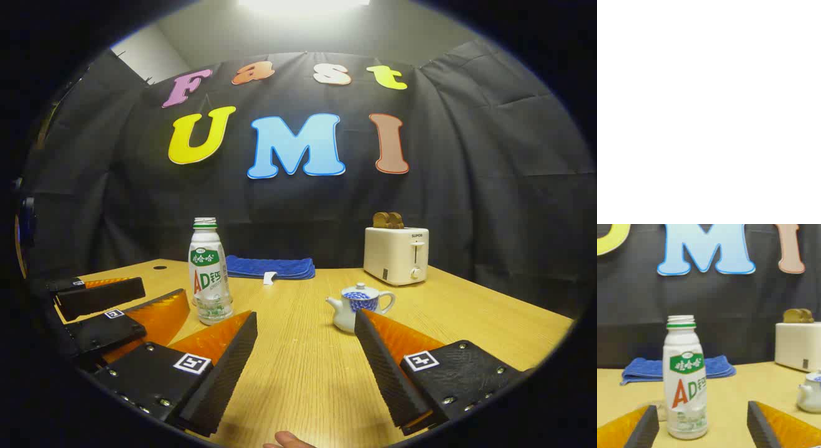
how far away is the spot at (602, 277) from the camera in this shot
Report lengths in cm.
~65.0 cm.
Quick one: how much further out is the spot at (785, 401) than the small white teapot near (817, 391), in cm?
~7.6 cm.
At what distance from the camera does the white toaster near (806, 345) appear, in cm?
~58.2 cm.
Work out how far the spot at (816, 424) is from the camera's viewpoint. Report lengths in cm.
~28.2 cm.
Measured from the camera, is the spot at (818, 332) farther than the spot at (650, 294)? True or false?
False.
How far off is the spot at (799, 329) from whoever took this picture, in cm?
~61.1 cm.
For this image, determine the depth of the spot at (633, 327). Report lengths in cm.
~68.2 cm.
